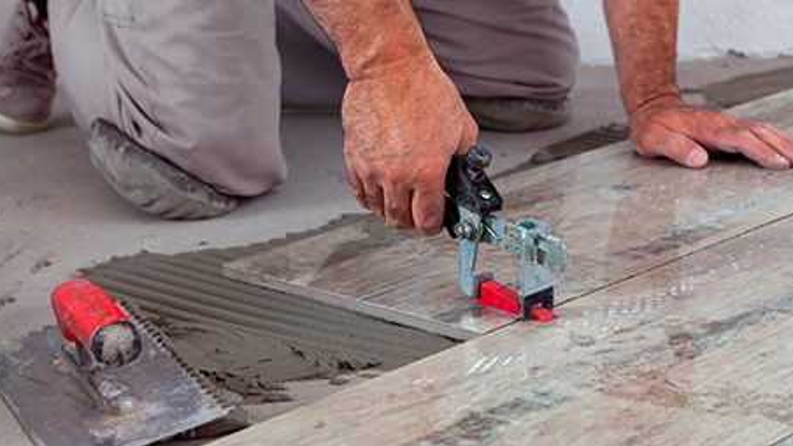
Of the point at <476, 388> and the point at <234, 318>, nearest the camera position is the point at <476, 388>.
The camera sees the metal tool at <497, 232> at a depth of 152cm.
As the crow flies, the point at <34, 378> to the metal tool at <497, 232> is 45cm.
The range from the camera to the point at <34, 378> is 154cm.
